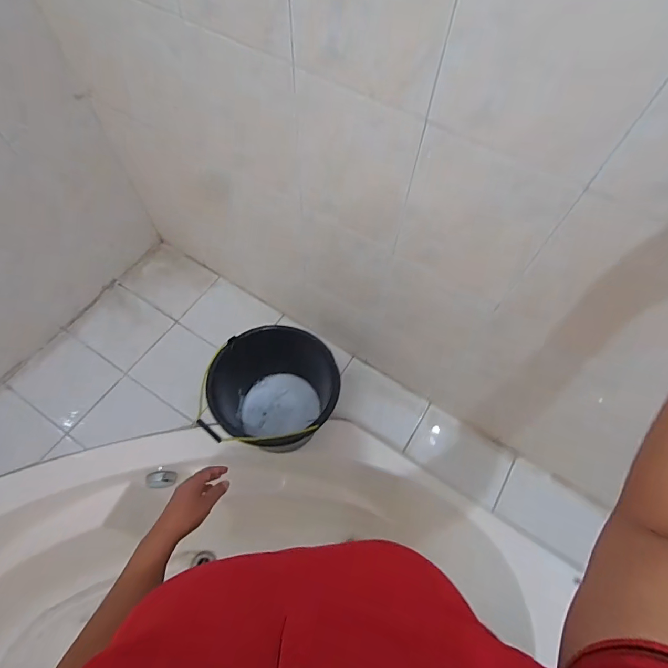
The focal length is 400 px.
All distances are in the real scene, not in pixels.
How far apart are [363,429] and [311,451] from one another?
0.514ft

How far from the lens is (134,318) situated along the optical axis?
1172mm

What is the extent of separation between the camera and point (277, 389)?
1.060 meters

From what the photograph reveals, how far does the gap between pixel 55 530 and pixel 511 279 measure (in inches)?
47.66

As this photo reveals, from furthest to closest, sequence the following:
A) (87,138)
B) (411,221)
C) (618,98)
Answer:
(87,138) > (411,221) > (618,98)

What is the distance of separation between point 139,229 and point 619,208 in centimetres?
122.6

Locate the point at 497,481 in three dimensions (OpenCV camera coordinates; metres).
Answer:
(0.409, 0.371, 1.004)

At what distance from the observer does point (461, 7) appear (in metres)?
0.386

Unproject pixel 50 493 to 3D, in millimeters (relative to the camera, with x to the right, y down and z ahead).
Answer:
(-718, 404, 1013)

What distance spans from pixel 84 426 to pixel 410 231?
973 mm

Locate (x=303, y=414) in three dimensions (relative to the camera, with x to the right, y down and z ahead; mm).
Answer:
(-79, 209, 1043)

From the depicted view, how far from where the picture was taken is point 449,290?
727mm

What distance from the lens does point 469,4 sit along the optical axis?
38.0 cm

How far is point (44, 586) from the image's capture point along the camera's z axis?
3.380ft

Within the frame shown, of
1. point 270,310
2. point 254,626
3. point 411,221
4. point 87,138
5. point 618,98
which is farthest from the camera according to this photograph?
point 270,310

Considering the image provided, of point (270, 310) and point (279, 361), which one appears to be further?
point (270, 310)

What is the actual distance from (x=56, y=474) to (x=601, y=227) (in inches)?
49.57

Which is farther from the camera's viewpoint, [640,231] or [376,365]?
[376,365]

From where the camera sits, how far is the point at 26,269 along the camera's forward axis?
3.290 feet

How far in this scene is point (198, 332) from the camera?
1189 mm

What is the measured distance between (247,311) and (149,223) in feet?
1.356

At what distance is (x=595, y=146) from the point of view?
40.9 cm
